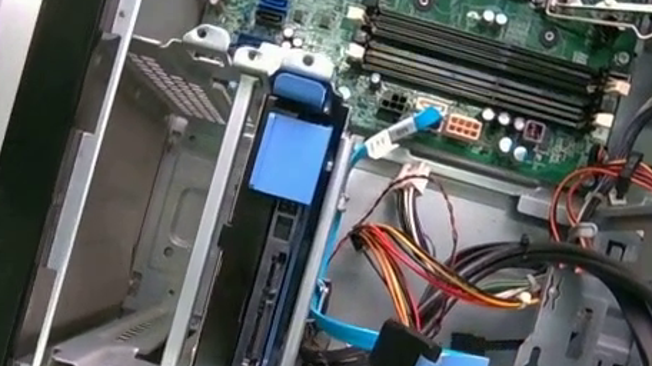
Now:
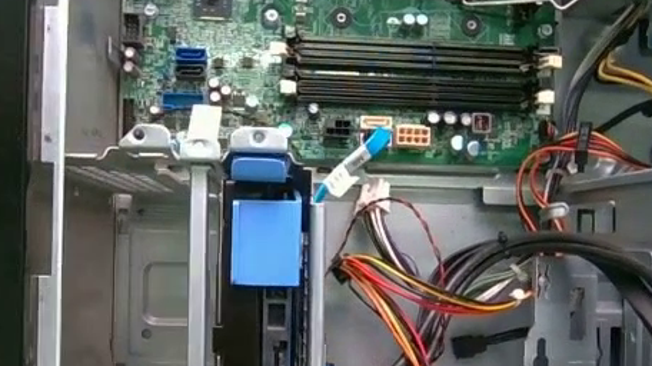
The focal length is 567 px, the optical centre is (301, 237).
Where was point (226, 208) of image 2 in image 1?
[263, 119]
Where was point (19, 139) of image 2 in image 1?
[96, 8]
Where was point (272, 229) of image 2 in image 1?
[299, 146]
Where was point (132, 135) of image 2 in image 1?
[195, 32]
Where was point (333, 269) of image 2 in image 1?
[353, 235]
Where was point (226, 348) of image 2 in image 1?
[230, 247]
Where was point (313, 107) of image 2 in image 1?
[375, 77]
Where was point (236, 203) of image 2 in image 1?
[272, 116]
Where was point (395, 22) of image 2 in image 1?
[475, 16]
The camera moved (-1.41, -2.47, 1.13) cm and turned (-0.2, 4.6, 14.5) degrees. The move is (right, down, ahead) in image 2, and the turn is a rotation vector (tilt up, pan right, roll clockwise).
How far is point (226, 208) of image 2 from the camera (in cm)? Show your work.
Same point in image 1: (263, 119)
Lens distortion: small
With the camera's turn undone = (263, 119) rotated by (0.2, -4.6, -14.5) degrees = (188, 135)
Shift in y = 135 − 208 = -73 px
Pixels from centre = 135 − 237 = -102 px
Depth = (focal length × move down − pixels from centre × move ahead) ÷ shift = (567 × (-2.47) − (-102) × 1.13) ÷ (-73) = (-1400.49 − (-115.26)) ÷ (-73) = -1285.23 ÷ (-73) = 17.6 cm
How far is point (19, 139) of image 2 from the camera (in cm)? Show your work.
Same point in image 1: (96, 8)
Lens distortion: small
With the camera's turn undone = (96, 8) rotated by (0.2, -4.6, -14.5) degrees = (-11, 64)
Shift in y = 64 − 139 = -75 px
Pixels from centre = 64 − 237 = -173 px
Depth = (focal length × move down − pixels from centre × move ahead) ÷ shift = (567 × (-2.47) − (-173) × 1.13) ÷ (-75) = (-1400.49 − (-195.49)) ÷ (-75) = -1205 ÷ (-75) = 16.1 cm
